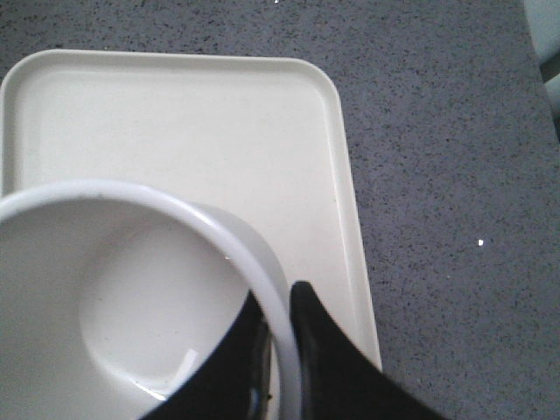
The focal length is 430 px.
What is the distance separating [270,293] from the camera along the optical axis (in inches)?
3.84

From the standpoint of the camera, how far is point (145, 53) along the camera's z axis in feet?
0.948

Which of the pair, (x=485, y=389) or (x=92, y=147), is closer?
(x=92, y=147)

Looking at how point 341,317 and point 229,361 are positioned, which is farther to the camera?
point 341,317

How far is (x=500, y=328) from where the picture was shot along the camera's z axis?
324mm

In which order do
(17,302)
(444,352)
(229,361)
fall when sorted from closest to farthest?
1. (229,361)
2. (17,302)
3. (444,352)

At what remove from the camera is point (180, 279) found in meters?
0.172

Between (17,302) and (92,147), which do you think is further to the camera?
(92,147)

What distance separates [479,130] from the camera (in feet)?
1.181

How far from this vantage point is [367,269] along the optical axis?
1.010ft

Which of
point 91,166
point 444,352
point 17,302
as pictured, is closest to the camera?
point 17,302

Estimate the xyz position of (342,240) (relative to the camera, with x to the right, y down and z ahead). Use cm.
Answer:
(4.6, 2.8, 30.4)

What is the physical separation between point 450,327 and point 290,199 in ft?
0.486

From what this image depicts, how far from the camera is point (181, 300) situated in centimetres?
17.1

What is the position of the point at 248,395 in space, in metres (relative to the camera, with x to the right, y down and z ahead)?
(-0.004, 0.030, 0.067)

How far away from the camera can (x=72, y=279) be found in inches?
6.05

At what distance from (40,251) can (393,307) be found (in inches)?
9.47

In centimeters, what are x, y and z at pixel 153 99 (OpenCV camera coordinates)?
(-8.4, -6.8, 29.4)

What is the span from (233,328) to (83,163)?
0.221 meters

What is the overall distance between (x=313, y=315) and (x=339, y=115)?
0.782ft

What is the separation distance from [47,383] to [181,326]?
0.049m

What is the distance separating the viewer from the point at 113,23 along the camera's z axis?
301 mm

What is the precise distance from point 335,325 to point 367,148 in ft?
0.837
